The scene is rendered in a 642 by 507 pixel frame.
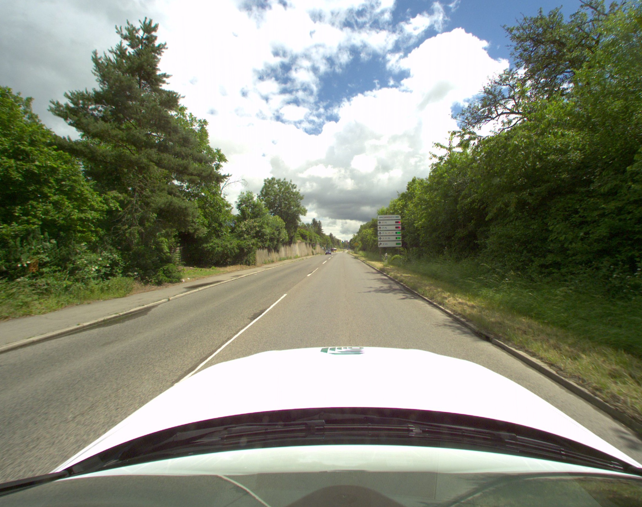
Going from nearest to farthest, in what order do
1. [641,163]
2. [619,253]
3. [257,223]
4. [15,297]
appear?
[641,163] < [619,253] < [15,297] < [257,223]

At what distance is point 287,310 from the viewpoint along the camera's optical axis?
6.77 meters

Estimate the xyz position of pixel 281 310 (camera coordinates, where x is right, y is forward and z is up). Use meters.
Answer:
(-0.97, 6.76, -1.40)

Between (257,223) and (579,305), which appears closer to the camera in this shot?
(579,305)

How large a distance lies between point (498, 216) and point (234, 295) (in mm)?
11235

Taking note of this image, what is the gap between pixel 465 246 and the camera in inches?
628

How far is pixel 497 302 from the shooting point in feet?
21.9

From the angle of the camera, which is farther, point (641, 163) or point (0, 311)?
point (0, 311)

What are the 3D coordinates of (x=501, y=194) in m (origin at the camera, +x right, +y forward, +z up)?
(6.47, 8.96, 2.08)

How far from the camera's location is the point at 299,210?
4142cm

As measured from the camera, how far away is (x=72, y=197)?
955cm

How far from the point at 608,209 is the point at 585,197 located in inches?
40.0

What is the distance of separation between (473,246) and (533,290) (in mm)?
10126

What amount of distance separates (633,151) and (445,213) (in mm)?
8673

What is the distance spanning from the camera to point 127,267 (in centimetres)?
1183

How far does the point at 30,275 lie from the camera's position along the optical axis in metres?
8.27

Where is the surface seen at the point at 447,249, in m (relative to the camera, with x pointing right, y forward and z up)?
(8.58, 17.26, 0.25)

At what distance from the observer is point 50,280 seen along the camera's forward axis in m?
8.43

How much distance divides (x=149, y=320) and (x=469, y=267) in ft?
40.5

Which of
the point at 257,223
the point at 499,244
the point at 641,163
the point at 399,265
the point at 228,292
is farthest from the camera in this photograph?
the point at 257,223

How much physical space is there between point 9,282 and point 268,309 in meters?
7.06

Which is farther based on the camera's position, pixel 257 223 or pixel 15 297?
pixel 257 223

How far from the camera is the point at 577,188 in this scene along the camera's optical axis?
620 centimetres
